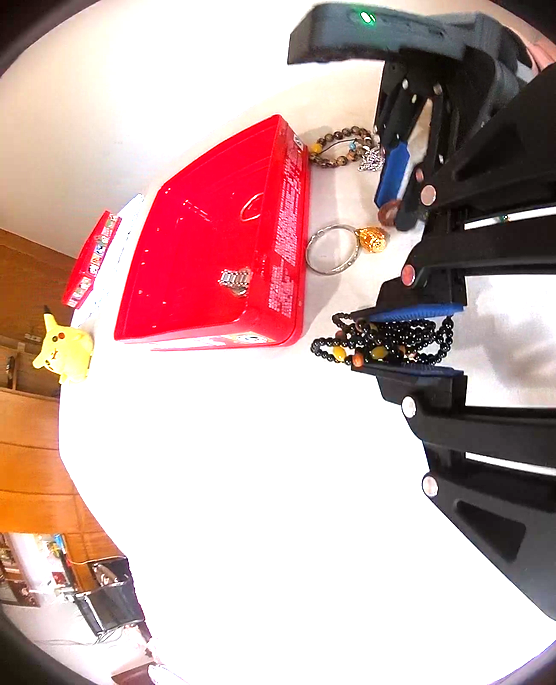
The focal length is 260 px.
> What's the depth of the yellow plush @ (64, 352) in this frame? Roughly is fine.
Roughly 43 cm.
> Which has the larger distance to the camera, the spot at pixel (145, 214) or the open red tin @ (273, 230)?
The spot at pixel (145, 214).
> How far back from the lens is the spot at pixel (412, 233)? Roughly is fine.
Roughly 18 cm.
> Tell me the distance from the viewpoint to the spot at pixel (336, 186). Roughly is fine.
Roughly 22 cm.
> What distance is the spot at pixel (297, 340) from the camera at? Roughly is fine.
Roughly 21 cm.
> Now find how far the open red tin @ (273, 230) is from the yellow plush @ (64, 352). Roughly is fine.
Roughly 56 cm.
